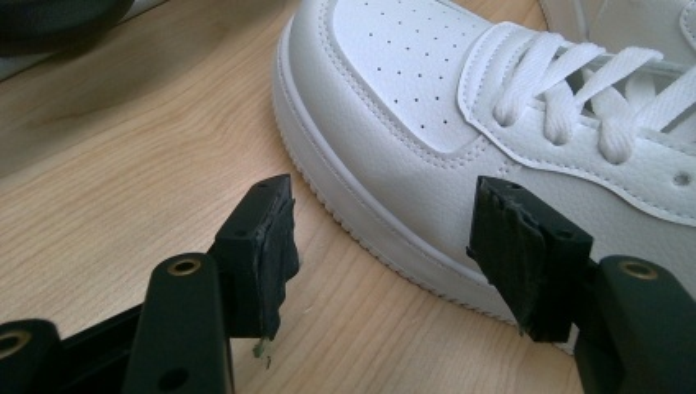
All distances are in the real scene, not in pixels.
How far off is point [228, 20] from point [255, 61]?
3.0 centimetres
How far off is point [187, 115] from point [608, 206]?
16.4 centimetres
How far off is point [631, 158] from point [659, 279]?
5.5 centimetres
